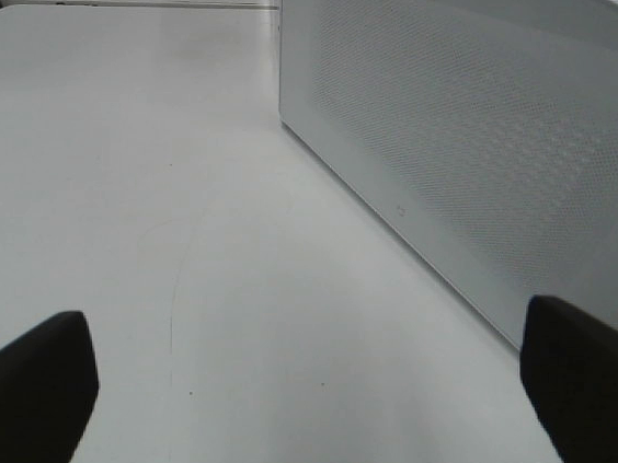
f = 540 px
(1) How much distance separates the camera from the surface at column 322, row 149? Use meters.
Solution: 0.516 m.
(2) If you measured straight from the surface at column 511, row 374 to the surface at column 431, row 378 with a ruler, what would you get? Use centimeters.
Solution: 5.9 cm.
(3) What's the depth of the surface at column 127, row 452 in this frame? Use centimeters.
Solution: 35.3 cm.
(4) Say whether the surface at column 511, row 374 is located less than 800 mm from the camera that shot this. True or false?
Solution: True.
